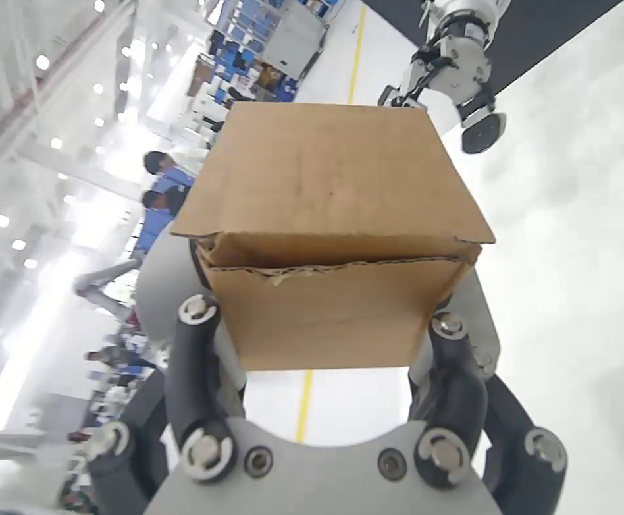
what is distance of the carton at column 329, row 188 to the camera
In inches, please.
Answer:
~3.4 in
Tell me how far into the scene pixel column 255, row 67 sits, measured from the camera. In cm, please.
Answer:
~717.2 cm
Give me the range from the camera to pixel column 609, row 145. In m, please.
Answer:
~0.371 m
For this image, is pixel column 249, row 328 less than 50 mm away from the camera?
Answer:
nope
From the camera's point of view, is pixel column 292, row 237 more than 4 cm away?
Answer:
yep
